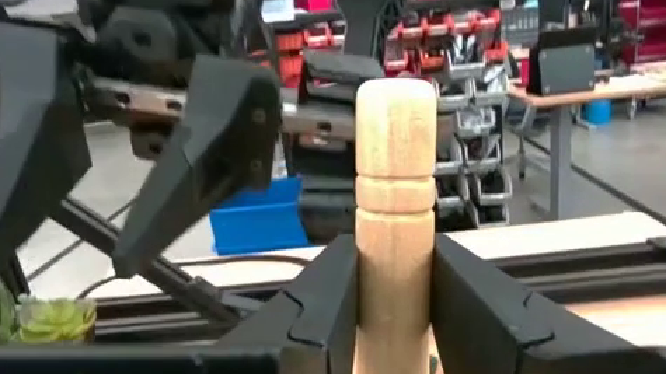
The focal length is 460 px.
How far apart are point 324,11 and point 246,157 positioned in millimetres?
2119

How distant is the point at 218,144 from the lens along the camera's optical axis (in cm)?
15.6

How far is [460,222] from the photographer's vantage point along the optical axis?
7.046 feet

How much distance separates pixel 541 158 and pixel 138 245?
3.383m

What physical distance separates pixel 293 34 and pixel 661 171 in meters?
2.584

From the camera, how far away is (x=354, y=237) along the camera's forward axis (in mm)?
103

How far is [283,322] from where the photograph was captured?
2.54 inches

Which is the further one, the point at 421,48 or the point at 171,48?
the point at 421,48

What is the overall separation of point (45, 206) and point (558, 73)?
207.7cm

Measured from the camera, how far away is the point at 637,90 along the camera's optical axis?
6.023ft

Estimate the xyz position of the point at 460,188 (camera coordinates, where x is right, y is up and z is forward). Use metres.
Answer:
(0.598, -0.006, 2.102)

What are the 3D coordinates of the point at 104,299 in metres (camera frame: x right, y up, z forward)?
(-0.264, -0.130, 0.530)

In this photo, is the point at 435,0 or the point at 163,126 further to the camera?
the point at 435,0

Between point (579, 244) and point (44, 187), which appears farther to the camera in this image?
point (579, 244)

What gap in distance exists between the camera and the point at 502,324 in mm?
63

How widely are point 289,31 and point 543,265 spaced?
2.055 m

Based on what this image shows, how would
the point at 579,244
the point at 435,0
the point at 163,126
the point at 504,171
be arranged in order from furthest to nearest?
the point at 504,171 > the point at 435,0 > the point at 579,244 > the point at 163,126

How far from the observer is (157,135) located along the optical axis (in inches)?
7.71

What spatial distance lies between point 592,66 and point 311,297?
2.170 meters

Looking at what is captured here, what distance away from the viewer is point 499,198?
2.083m

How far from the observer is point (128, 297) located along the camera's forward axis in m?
0.530

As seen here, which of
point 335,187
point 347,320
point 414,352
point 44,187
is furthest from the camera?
point 335,187

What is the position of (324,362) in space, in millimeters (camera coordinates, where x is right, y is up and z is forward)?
(-1, -22, 57)
